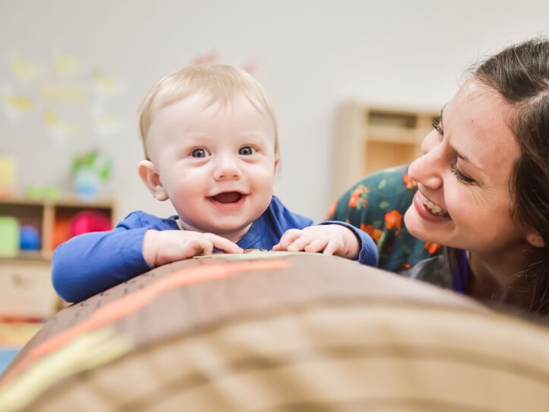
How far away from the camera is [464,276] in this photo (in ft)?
4.26

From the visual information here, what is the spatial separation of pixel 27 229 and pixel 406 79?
2.66 meters

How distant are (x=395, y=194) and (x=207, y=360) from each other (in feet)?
3.79

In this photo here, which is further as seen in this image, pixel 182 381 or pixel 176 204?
pixel 176 204

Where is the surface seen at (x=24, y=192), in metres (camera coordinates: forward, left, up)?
(4.01, 1.50, 0.08)

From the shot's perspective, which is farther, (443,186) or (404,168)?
(404,168)

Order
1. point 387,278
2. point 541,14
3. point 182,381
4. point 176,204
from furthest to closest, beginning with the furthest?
1. point 541,14
2. point 176,204
3. point 387,278
4. point 182,381

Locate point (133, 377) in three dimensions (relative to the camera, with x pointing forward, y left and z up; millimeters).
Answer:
(365, 77, -94)

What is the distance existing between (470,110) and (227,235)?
44cm

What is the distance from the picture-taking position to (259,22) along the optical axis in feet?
14.2

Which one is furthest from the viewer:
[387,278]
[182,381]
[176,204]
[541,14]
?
[541,14]

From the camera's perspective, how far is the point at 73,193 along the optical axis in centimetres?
409

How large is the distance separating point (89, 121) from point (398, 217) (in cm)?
304

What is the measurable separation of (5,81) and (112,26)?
72cm

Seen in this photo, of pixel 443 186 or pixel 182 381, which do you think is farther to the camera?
pixel 443 186

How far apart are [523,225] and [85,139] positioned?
3.43 metres

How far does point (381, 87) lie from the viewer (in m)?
4.55

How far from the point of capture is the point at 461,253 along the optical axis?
1307 mm

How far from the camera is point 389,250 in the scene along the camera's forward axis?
4.82 feet

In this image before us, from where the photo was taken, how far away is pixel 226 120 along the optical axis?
975 mm

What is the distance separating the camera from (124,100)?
4.13 meters

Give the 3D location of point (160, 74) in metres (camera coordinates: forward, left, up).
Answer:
(4.18, 0.72, 0.83)

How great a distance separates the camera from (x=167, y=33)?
420 centimetres
